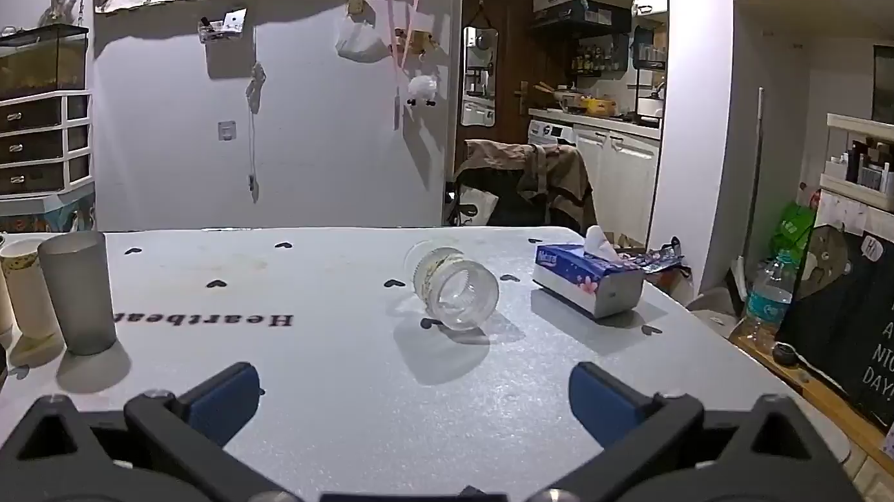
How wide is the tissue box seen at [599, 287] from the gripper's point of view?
6.0 centimeters

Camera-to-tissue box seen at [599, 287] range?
51.2 centimeters

